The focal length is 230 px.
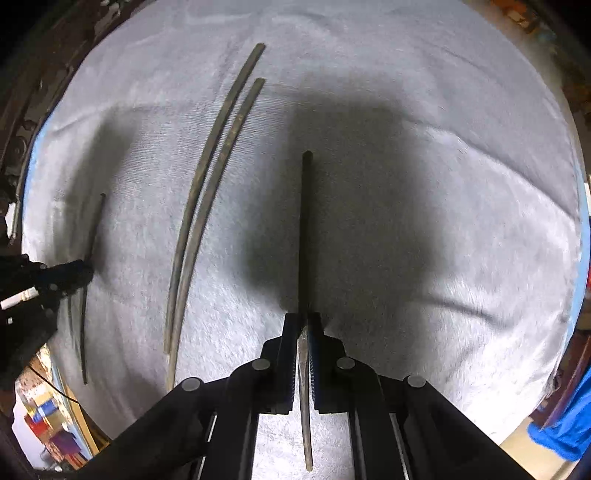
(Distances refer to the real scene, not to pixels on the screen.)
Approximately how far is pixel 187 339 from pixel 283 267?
3.38 inches

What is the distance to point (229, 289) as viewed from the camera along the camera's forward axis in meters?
0.131

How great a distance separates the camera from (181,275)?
0.132 metres

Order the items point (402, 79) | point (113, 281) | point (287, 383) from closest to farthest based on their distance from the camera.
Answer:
point (287, 383)
point (402, 79)
point (113, 281)

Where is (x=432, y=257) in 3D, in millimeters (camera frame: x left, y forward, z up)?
(-79, 119, 2)

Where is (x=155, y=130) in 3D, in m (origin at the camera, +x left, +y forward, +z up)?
(0.109, 0.126, 0.099)

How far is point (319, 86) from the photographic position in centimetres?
11.4

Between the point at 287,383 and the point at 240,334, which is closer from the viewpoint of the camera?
the point at 287,383

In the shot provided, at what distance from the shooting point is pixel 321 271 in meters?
0.125

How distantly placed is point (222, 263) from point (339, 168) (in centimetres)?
8.7

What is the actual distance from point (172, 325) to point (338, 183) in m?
0.143

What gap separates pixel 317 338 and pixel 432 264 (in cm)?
8.1

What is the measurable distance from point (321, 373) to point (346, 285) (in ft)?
0.192

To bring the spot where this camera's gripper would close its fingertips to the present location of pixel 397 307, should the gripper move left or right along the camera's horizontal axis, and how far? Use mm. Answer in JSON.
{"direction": "right", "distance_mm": 57}

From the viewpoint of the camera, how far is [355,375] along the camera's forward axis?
0.070m

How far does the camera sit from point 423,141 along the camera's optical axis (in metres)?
0.112

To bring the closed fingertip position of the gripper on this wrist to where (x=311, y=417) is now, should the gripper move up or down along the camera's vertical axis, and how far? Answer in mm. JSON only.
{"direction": "down", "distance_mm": 75}

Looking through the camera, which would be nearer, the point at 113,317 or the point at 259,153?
the point at 259,153

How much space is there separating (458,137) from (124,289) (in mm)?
269

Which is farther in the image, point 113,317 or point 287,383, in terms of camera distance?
point 113,317

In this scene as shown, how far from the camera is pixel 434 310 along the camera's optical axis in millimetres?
121

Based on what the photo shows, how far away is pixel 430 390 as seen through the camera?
5.9cm

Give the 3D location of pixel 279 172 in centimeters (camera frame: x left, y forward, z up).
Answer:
(1.1, 12.2, 5.0)

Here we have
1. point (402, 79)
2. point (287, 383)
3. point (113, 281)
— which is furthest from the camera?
point (113, 281)

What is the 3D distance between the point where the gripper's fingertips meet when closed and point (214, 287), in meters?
0.056

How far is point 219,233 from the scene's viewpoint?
128 mm

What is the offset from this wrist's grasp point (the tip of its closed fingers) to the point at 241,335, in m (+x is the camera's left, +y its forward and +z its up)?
(0.037, 0.004, -0.010)
